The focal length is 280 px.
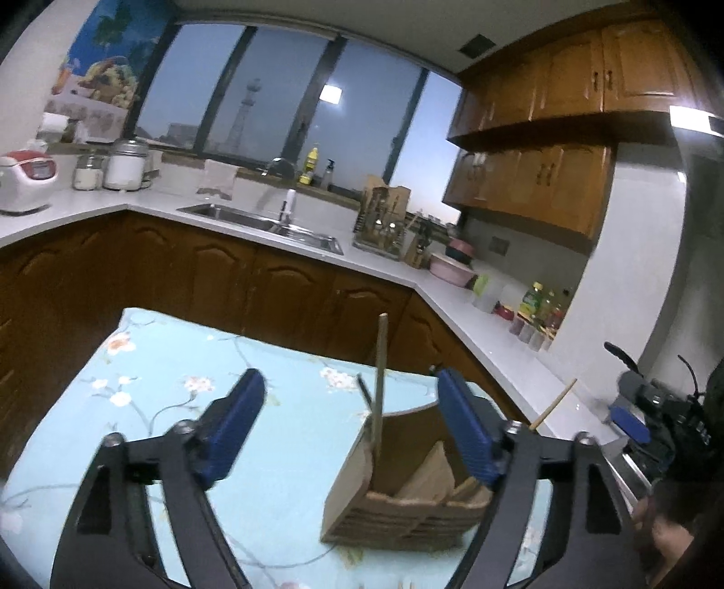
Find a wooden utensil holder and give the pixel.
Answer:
[407,498]

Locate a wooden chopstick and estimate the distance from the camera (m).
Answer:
(380,385), 0.180 m

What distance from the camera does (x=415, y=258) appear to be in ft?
5.26

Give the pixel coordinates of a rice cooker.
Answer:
[27,181]

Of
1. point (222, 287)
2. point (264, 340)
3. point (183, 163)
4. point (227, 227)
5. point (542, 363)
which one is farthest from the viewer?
point (183, 163)

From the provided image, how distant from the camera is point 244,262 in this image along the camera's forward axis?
44.45 inches

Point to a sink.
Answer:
(262, 222)

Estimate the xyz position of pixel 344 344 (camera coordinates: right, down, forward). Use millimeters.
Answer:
(-21, 223, 1338)

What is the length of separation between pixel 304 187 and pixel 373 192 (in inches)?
16.19

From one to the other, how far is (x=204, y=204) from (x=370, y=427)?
5.093 feet

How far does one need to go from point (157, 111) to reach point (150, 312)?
6.282 ft

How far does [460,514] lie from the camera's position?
0.17 meters

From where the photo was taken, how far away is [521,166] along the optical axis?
1012 millimetres

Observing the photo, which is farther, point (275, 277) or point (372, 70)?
point (372, 70)

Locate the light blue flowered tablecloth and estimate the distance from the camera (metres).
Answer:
(180, 407), 0.295 metres

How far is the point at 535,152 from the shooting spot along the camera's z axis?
0.92 meters

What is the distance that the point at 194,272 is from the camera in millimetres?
1111

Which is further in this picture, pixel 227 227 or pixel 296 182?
pixel 296 182

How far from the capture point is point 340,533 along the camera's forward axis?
0.19 metres

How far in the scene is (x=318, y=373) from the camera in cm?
48.0

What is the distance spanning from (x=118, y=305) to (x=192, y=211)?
2.069ft

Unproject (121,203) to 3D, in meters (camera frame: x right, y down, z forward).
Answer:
(-1.044, -0.431, 0.911)
